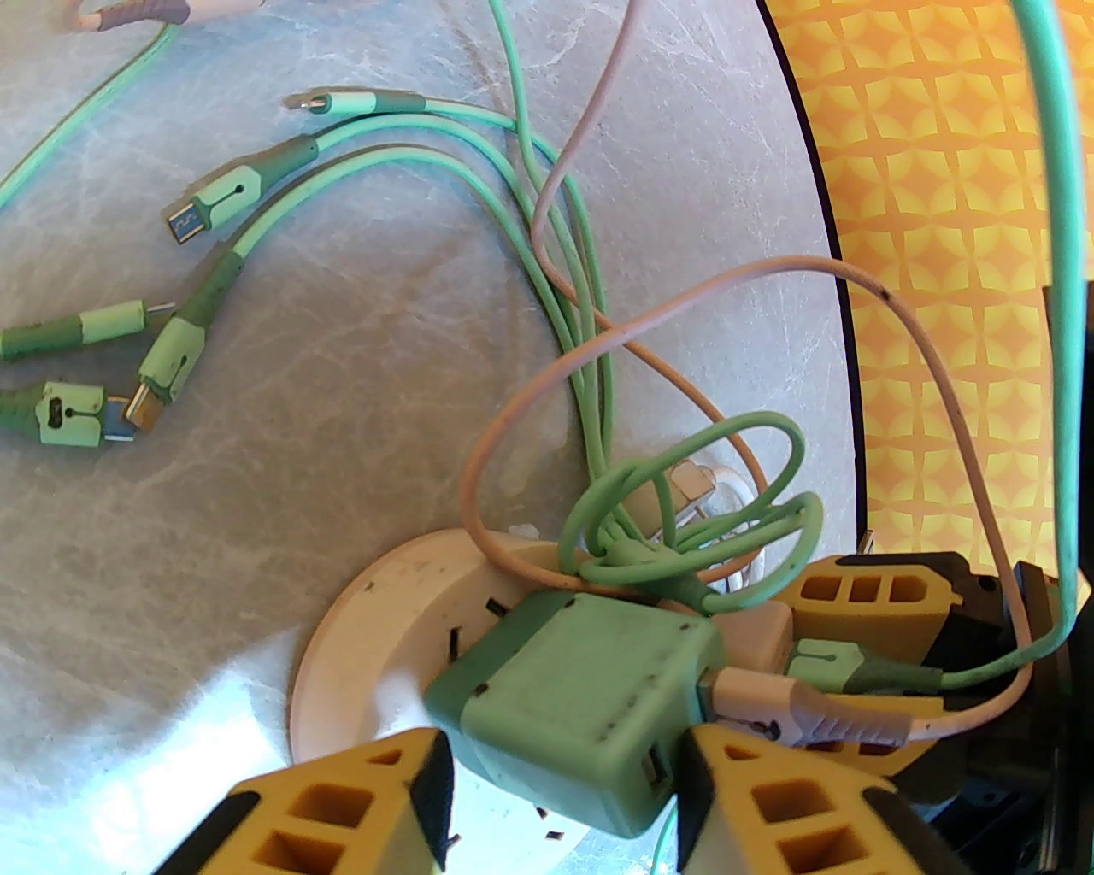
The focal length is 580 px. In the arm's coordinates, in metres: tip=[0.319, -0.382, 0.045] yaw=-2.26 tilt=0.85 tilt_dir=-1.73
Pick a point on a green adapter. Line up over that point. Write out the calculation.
Green adapter: pixel (571, 706)
Spot straight below the gripper: (511, 721)
Error right in the image ≈ 0.001 m
Error up in the image ≈ 0.008 m
Image right, in the arm's axes = (cos(yaw), sin(yaw)) = (cos(-2.26), sin(-2.26)) = (-0.636, -0.772)
Image up, in the arm's axes = (-sin(yaw), cos(yaw)) = (0.772, -0.636)
Move = error right * image right + error up * image up = 0.001 * (-0.636, -0.772) + 0.008 * (0.772, -0.636) = (0.006, -0.006) m
New position = tip + move = (0.319, -0.382) + (0.006, -0.006) = (0.325, -0.388) m
Distance to move = sqrt(0.006^2 + (-0.006)^2) = 0.008 m
Lined up already (within 0.02 m)? 0.008 < 0.02, so yes
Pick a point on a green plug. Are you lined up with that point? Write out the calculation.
Green plug: pixel (241, 186)
Spot straight below the gripper: (511, 721)
Error right in the image ≈ -0.033 m
Error up in the image ≈ 0.096 m
Image right, in the arm's axes = (cos(yaw), sin(yaw)) = (cos(-2.26), sin(-2.26)) = (-0.636, -0.772)
Image up, in the arm's axes = (-sin(yaw), cos(yaw)) = (0.772, -0.636)
Move = error right * image right + error up * image up = -0.033 * (-0.636, -0.772) + 0.096 * (0.772, -0.636) = (0.095, -0.036) m
New position = tip + move = (0.319, -0.382) + (0.095, -0.036) = (0.414, -0.418) m
Distance to move = sqrt(0.095^2 + (-0.036)^2) = 0.102 m
Lined up (within 0.02 m)? 0.102 >= 0.02, so no
